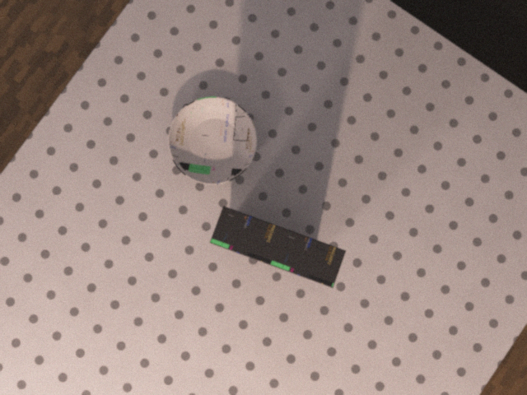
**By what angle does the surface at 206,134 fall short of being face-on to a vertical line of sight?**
About 0°

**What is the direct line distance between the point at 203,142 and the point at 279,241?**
About 24 centimetres

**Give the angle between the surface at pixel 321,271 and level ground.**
About 0°

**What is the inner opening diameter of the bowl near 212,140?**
About 11 centimetres

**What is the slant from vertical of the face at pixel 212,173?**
About 61°

